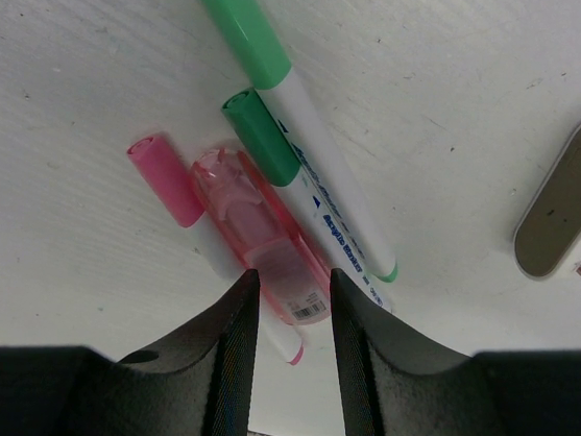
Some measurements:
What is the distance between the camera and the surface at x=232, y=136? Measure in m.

Approx. 0.132 metres.

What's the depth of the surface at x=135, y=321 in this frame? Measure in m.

Approx. 0.181 metres.

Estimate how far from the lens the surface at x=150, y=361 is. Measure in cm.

Approx. 7.0 centimetres.

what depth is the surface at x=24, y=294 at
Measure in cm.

Approx. 16.7 centimetres.

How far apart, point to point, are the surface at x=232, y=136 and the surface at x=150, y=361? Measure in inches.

Approx. 3.2 inches.

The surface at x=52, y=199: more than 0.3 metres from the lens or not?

No.

